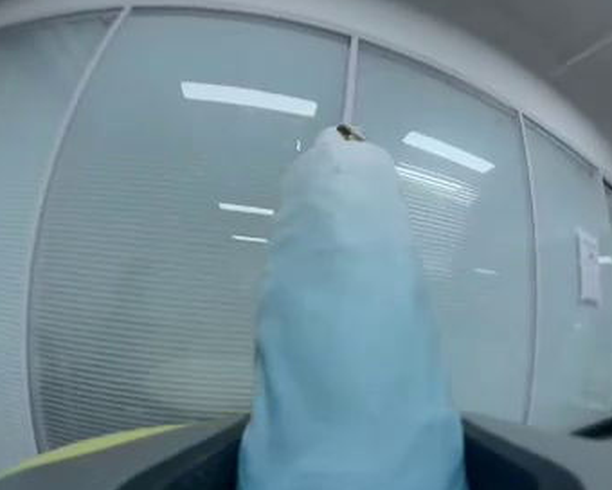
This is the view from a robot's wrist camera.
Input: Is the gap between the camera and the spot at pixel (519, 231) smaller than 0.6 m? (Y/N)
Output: N
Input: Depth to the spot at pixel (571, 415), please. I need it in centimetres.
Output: 100.4 cm
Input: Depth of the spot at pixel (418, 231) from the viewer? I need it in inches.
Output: 40.5 in
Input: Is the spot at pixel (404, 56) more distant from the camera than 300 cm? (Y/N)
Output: N
